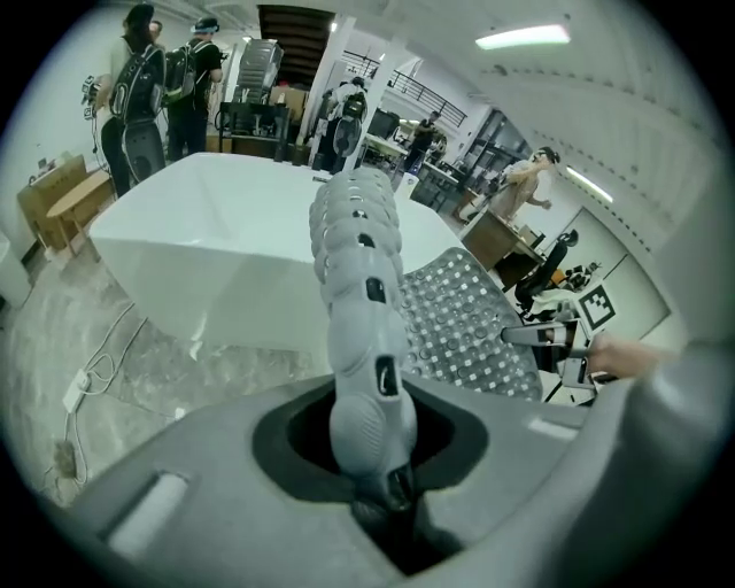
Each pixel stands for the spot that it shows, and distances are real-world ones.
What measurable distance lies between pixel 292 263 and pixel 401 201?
823 millimetres

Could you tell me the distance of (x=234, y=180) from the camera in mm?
542

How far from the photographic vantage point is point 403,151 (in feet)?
7.647

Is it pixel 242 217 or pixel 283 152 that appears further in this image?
pixel 283 152

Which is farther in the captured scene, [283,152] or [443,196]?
[443,196]

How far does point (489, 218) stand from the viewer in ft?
4.329

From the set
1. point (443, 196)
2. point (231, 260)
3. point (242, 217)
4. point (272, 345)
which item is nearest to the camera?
point (231, 260)

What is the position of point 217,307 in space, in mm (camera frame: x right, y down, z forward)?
(-463, 56, 446)

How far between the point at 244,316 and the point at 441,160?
597.5 cm

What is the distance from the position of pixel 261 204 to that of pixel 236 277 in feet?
0.973

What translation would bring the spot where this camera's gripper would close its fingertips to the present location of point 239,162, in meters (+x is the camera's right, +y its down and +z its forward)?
(-0.609, -0.661, 0.497)

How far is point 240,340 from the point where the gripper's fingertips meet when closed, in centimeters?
75.8

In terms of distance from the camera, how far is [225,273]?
0.357 m

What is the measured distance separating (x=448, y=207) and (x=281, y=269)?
4.380 metres

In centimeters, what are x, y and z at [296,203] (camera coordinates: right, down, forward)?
(-25.2, -31.5, 57.6)

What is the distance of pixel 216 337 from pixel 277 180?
0.709m

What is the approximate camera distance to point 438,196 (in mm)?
3360

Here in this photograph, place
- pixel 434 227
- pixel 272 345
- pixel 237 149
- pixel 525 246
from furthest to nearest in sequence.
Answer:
pixel 237 149 > pixel 525 246 > pixel 434 227 > pixel 272 345

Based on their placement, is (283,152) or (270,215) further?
(283,152)

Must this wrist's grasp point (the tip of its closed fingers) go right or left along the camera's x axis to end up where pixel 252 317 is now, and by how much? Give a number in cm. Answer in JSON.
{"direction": "left", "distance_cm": 38.4}

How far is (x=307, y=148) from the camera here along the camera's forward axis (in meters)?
2.272

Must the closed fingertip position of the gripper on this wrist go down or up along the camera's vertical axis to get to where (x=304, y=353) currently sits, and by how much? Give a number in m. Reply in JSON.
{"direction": "down", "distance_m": 0.245}

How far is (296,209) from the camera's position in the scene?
1.817 feet

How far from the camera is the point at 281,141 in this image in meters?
1.944

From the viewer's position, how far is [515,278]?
5.183 feet

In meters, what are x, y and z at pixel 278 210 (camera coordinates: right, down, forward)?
(-0.293, -0.266, 0.521)

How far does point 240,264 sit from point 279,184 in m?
0.473
